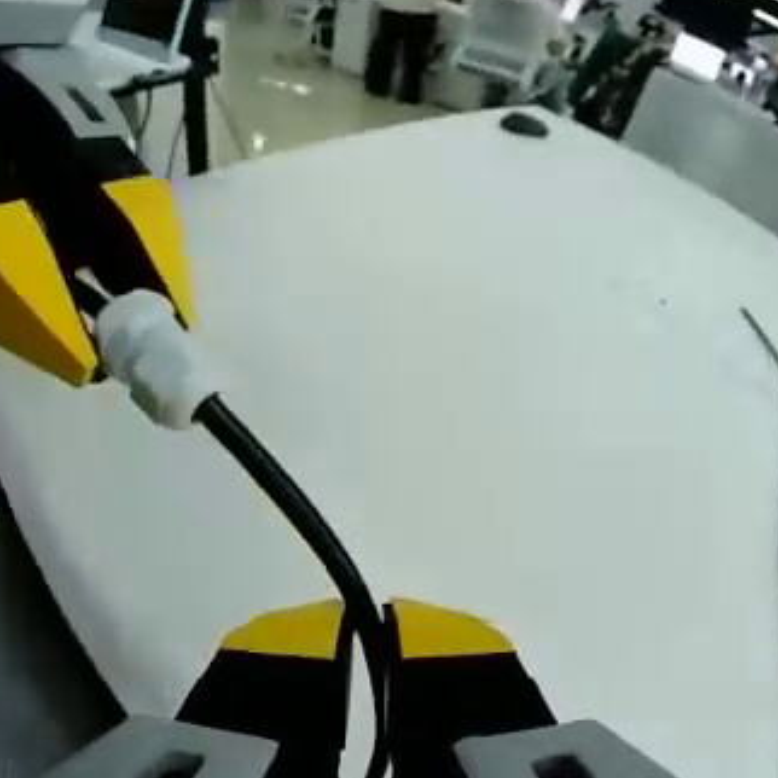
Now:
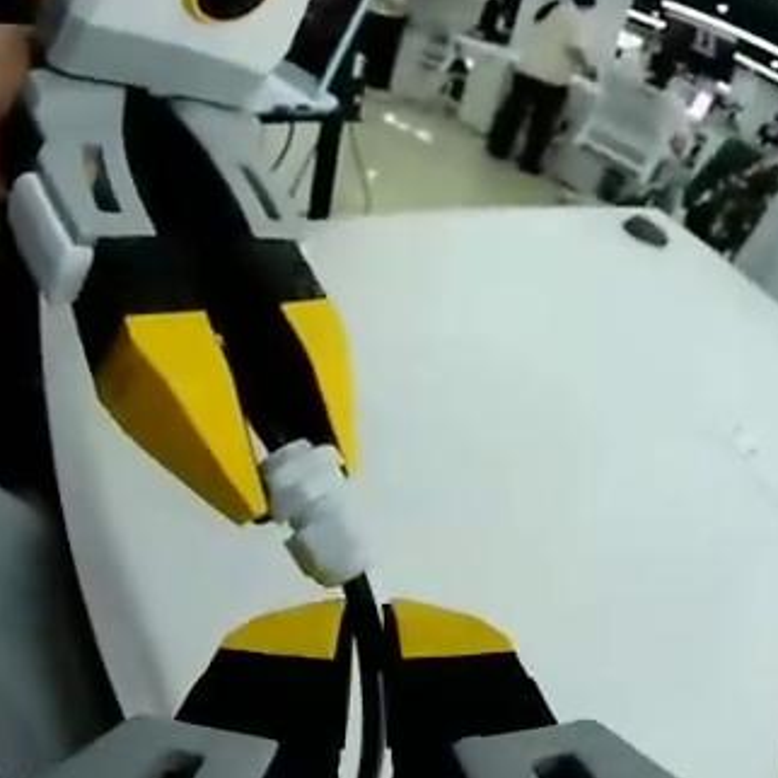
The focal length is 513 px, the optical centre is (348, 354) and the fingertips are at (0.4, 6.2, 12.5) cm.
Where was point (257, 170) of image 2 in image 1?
[81, 90]
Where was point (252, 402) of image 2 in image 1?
[74, 266]
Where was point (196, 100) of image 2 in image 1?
[20, 45]
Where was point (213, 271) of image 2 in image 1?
[37, 171]
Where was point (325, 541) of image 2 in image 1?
[155, 369]
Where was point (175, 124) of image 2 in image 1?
[3, 69]
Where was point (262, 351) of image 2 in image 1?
[83, 225]
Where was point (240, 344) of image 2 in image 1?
[60, 222]
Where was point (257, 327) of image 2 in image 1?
[79, 208]
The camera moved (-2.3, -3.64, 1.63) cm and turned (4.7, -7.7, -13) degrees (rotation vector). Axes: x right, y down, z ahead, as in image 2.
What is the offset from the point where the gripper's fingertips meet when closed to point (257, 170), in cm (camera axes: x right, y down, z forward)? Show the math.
Same point in image 1: (81, 90)
Lens distortion: too large to triangulate
Depth by eye ≈ 15.2 cm
Right of the camera ≈ -2.9 cm
Down from the camera ≈ -5.8 cm
Offset = (right, down, depth) - fingertips = (-2.9, -5.8, 15.2) - (0.4, 6.2, 12.5) = (-3.3, -12.0, 2.7) cm
Would the fingertips close on that exact spot? no
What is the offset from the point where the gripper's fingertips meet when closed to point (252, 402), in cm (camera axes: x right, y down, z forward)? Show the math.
Same point in image 1: (74, 266)
Lens distortion: too large to triangulate
Depth by eye ≈ 13.2 cm
Right of the camera = (x - centre x) · depth / focal length = (252 - 348) · 13.2 / 513 = -2.5 cm
Down from the camera = (y - centre y) · depth / focal length = (402 - 354) · 13.2 / 513 = 1.2 cm
Offset = (right, down, depth) - fingertips = (-2.5, 1.2, 13.2) - (0.4, 6.2, 12.5) = (-2.9, -5.0, 0.7) cm
Would the fingertips close on that exact spot? no
